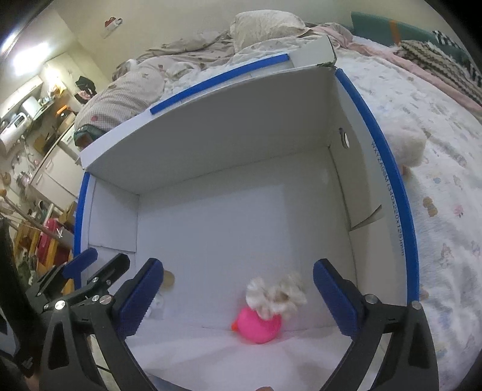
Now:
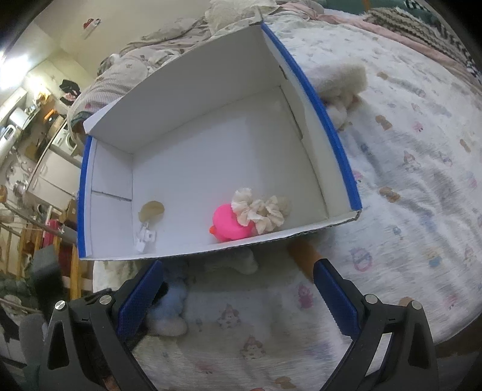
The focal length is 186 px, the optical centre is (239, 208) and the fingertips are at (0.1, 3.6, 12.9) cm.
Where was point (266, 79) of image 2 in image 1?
[316, 137]
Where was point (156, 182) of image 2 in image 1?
[166, 242]
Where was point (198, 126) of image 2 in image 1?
[223, 182]
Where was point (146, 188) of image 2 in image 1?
[153, 242]
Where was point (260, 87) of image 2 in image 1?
[307, 145]
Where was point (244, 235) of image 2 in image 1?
[268, 333]
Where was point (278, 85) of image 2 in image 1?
[327, 145]
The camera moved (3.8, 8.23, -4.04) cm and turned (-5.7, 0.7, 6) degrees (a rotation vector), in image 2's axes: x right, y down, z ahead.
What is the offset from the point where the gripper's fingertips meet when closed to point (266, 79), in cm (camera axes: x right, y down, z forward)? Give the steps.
Match in image 1: (316, 137)
Lens distortion: large, but it has little effect on this depth
With the camera's turn undone = (316, 137) rotated by (5.7, -0.7, -6) degrees = (308, 107)
Shift in x = 308 - 266 = 42 px
Pixels from centre = 308 - 239 = 69 px
Depth = (focal length * move right - pixels from centre * move ahead) / shift = (186 * 3.8 - 69 * (-4.04)) / 42 = (706.8 - (-278.76)) / 42 = 985.56 / 42 = 23.5 cm
Right of the camera ≈ 4.1 cm
Down from the camera ≈ -20.1 cm
From the fingertips = (right, down, depth) - fingertips = (4.1, -20.1, 23.5) - (0.1, 3.6, 12.9) = (4.0, -23.7, 10.6) cm
Between the fingers? no
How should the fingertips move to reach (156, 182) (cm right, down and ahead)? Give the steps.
Match in image 1: (166, 242)
Lens distortion: too large to triangulate
Depth ≈ 30.2 cm
Right of the camera ≈ -14.6 cm
Down from the camera ≈ -4.6 cm
From the fingertips = (right, down, depth) - fingertips = (-14.6, -4.6, 30.2) - (0.1, 3.6, 12.9) = (-14.7, -8.2, 17.3) cm
Between the fingers? no
